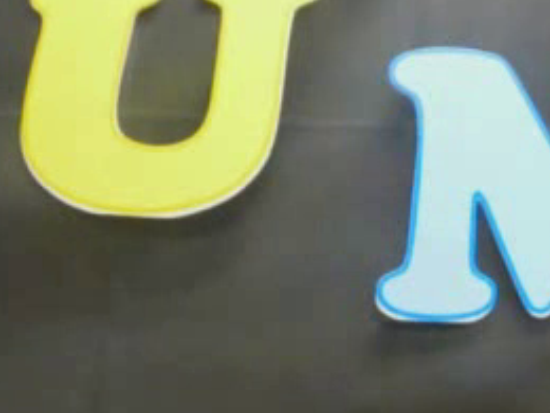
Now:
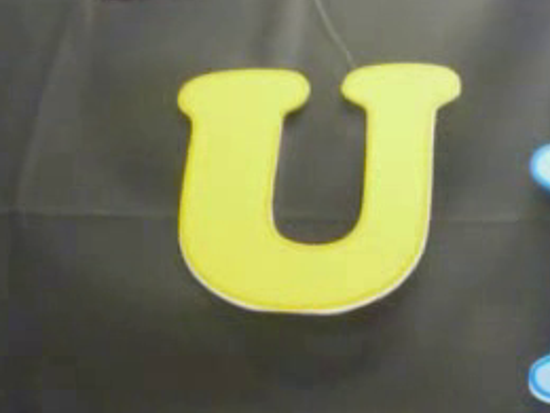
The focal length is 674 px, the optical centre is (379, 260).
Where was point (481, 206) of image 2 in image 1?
[334, 111]
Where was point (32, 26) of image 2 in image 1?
out of view
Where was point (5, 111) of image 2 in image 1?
out of view
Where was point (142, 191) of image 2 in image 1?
out of view
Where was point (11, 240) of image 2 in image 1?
out of view
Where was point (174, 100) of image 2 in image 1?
out of view
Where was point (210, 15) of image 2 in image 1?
out of view
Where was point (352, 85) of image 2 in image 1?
out of view
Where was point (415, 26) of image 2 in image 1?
out of view
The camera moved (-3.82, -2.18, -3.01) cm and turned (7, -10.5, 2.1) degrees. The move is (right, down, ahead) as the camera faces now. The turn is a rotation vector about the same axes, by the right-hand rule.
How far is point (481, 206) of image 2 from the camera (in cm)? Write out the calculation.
In image 1: (334, 111)
Lens distortion: too large to triangulate
Depth ≈ 76.8 cm
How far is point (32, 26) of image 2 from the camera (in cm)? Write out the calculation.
In image 1: out of view, so can't triangulate
Depth ≈ 87.6 cm
